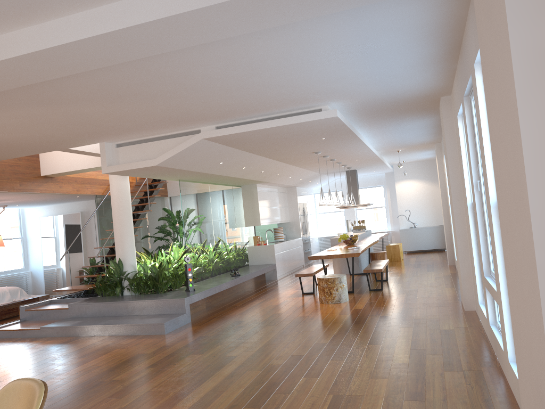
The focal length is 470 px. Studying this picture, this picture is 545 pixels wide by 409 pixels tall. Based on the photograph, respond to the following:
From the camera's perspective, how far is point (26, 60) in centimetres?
326

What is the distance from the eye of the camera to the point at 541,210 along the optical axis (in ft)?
4.75

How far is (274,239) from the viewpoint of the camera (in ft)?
42.1

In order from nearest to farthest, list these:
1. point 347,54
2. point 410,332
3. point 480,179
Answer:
point 347,54 → point 480,179 → point 410,332

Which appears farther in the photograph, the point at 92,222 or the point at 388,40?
the point at 92,222

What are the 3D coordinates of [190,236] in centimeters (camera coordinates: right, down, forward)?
(-150, 58, 862)

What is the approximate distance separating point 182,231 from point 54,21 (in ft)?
28.2

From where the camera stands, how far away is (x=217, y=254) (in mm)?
9623

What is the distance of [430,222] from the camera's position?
1422 cm

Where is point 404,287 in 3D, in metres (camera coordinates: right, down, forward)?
(2.26, 1.42, 8.05)

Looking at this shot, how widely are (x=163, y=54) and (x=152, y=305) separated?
443 centimetres

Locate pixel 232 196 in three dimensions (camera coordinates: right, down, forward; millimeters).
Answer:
(-900, -175, 10711)

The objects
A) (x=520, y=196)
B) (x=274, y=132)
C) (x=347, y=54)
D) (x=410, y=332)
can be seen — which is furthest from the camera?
(x=274, y=132)

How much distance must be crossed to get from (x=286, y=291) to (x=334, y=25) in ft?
20.9

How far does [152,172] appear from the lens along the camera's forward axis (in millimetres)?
7094

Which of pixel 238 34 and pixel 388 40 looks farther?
pixel 388 40

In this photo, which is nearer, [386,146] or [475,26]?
[475,26]

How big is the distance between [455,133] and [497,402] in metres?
3.59

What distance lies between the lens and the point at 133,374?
4.62 metres

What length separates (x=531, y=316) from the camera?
5.30 feet

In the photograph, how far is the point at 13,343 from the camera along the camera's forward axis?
21.9 feet

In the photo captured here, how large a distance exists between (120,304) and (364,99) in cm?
467

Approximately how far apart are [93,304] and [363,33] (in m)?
5.85
